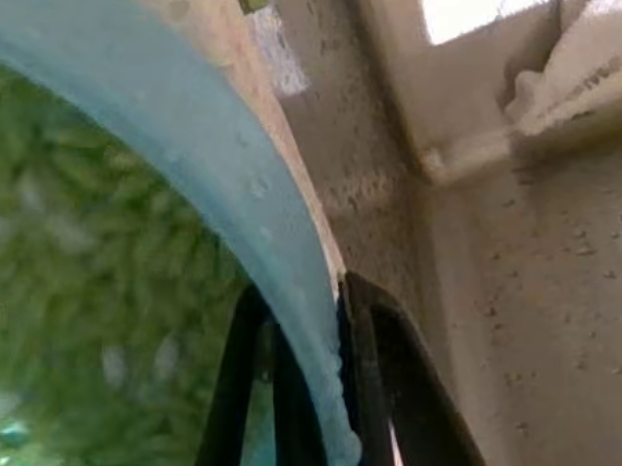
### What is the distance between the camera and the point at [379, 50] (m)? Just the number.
0.314

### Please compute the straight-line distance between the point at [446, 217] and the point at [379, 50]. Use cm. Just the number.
6.1

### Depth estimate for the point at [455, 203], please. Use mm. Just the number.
321

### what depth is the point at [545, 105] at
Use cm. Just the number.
31.3

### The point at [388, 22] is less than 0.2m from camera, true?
nope

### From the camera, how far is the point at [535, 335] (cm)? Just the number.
26.5

